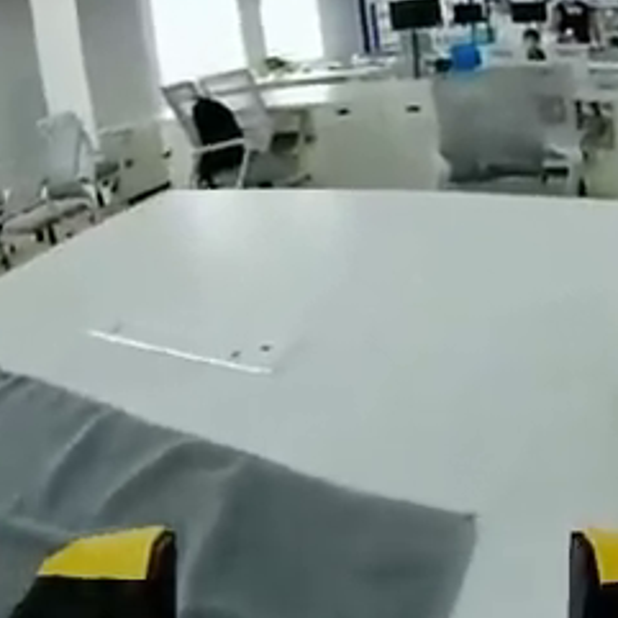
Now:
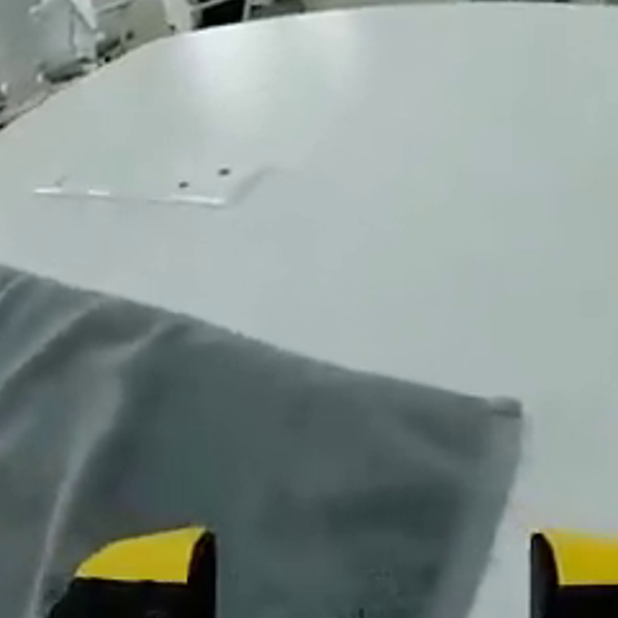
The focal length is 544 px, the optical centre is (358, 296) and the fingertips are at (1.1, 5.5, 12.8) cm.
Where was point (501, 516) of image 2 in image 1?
[456, 598]
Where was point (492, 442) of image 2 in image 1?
[454, 544]
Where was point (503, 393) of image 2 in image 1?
[464, 508]
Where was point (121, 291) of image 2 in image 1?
[193, 430]
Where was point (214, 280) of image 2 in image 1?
[270, 431]
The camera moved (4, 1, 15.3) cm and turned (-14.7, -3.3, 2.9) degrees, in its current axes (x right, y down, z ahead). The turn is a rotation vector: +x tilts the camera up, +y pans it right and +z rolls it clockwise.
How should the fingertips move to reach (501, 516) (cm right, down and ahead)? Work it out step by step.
Match in image 1: (456, 598)
Lens distortion: too large to triangulate
Estimated depth ≈ 17.2 cm
Right of the camera ≈ 4.9 cm
Down from the camera ≈ 7.6 cm
From the fingertips = (right, down, depth) − fingertips = (4.9, 7.6, 17.2) − (1.1, 5.5, 12.8) = (3.8, 2.1, 4.4) cm
Between the fingers? no
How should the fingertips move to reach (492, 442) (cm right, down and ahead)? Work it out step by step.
Match in image 1: (454, 544)
Lens distortion: too large to triangulate
Estimated depth ≈ 19.6 cm
Right of the camera ≈ 5.1 cm
Down from the camera ≈ 5.5 cm
From the fingertips = (right, down, depth) − fingertips = (5.1, 5.5, 19.6) − (1.1, 5.5, 12.8) = (4.0, 0.0, 6.8) cm
Between the fingers? no
